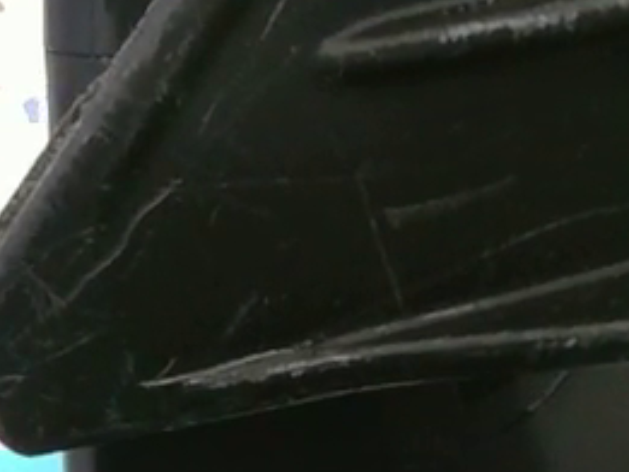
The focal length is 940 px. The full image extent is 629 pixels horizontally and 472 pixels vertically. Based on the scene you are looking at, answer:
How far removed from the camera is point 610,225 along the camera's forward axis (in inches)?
2.35

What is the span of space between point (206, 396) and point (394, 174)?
0.069 ft

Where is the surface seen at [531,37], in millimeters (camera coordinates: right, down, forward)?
(13, -12, 56)

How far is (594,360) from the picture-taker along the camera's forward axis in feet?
0.20

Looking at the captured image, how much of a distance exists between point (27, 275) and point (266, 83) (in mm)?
22

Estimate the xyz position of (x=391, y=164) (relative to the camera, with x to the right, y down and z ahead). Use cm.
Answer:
(0.5, -0.5, 6.0)

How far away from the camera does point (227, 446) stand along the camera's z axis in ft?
0.27

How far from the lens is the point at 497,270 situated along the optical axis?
6.2cm

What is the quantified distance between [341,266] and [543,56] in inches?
0.74

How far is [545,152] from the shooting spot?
0.06 m

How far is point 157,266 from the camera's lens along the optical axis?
0.07 metres

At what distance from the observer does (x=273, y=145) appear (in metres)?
0.06

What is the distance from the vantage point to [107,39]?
0.09 metres

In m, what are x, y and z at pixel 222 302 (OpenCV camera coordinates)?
(-0.006, 0.005, 0.065)

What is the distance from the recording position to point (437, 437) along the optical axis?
0.265ft

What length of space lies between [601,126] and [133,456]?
0.05m

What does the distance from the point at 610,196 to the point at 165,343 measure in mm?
32

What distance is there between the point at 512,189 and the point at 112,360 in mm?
30
